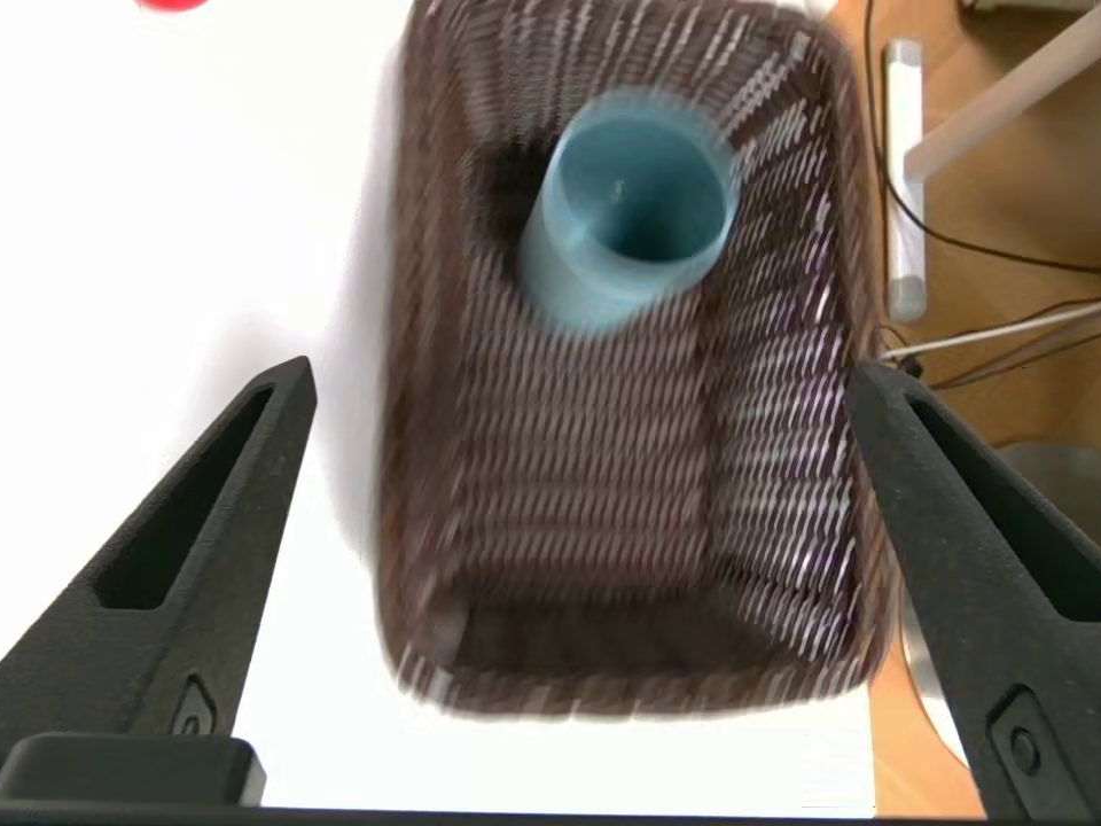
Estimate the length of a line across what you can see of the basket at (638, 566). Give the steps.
True span ≈ 19.6 cm
Edges: (389, 356), (871, 356)
Apparent span = 871 − 389 = 482 px
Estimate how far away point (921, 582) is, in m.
0.106
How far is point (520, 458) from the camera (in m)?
0.379
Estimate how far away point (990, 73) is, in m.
1.282
